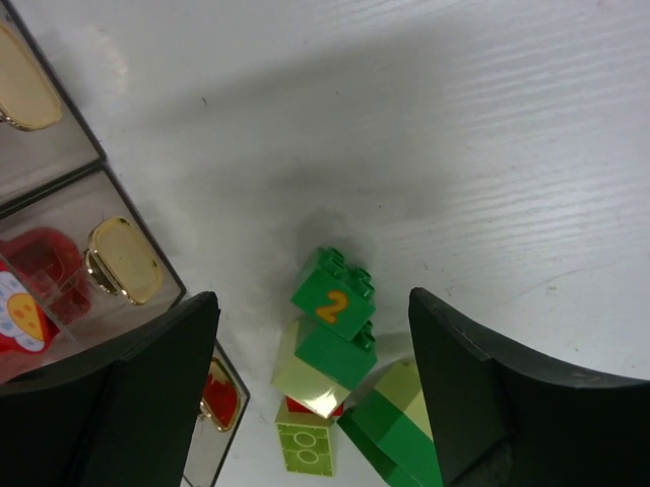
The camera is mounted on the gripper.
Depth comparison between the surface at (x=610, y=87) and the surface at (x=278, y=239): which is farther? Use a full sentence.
Of the surface at (x=610, y=87) and the surface at (x=278, y=239), the one sitting further away is the surface at (x=278, y=239).
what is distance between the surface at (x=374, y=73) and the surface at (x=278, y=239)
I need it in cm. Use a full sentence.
The Euclidean distance from the surface at (x=374, y=73) to the surface at (x=278, y=239) measures 8.8 cm.
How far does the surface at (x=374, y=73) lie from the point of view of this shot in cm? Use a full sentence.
Relative to the camera, the surface at (x=374, y=73) sits at a depth of 15.5 cm.
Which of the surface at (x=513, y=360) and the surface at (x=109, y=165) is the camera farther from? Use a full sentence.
As for the surface at (x=513, y=360) and the surface at (x=109, y=165), the farther away is the surface at (x=109, y=165).
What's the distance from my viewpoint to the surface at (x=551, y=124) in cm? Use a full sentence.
Along the camera's viewing axis, the surface at (x=551, y=124) is 15.2 cm out.
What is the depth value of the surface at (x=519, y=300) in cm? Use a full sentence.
From the lens, the surface at (x=519, y=300) is about 19.1 cm away.
